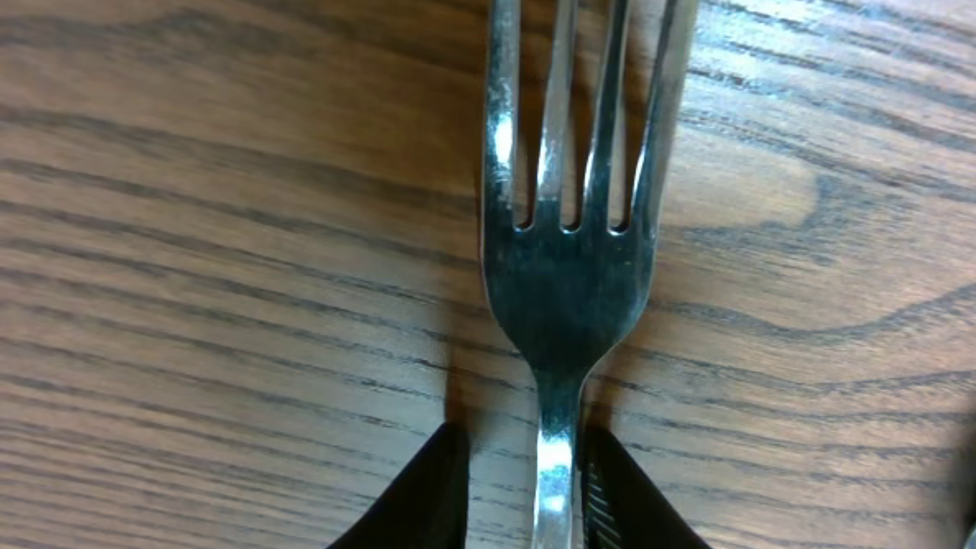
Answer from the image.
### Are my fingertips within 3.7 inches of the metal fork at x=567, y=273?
yep

